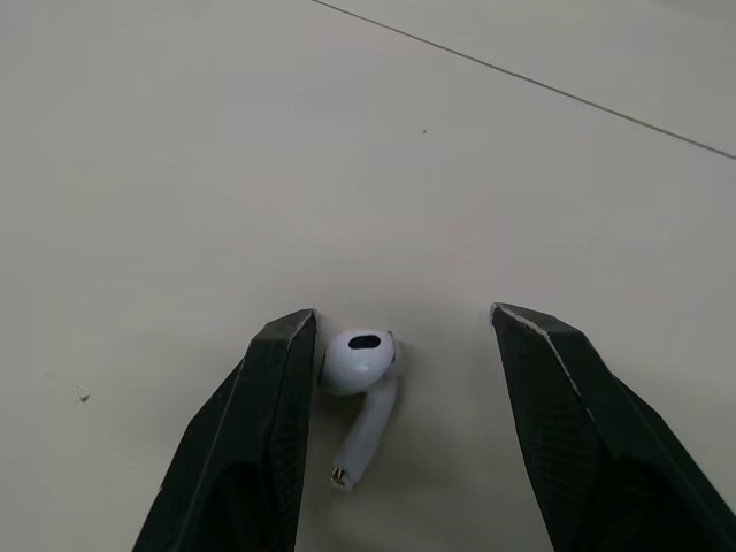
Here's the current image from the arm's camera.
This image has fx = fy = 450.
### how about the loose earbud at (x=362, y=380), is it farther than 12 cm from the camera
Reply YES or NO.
NO.

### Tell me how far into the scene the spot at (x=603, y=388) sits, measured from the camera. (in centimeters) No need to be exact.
7 cm.

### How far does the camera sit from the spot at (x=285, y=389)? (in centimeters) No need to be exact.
7 cm.

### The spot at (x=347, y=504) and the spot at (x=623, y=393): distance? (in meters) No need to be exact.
0.06 m.

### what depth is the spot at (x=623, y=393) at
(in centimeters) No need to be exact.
6 cm.

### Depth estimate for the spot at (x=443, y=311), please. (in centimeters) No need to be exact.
11 cm.

